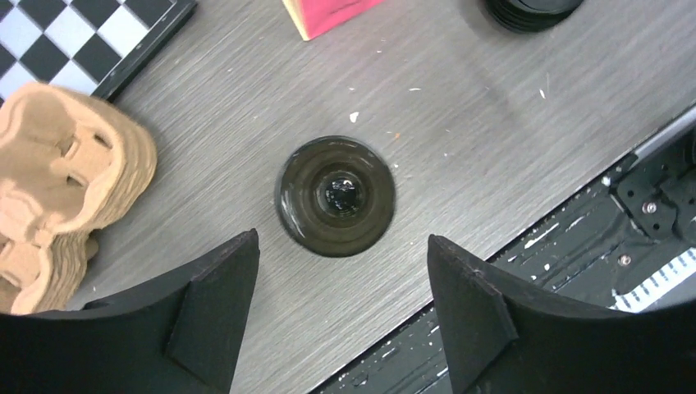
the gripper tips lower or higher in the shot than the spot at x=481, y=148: lower
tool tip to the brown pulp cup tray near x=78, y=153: 29.4 cm
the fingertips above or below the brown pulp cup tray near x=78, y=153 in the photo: below
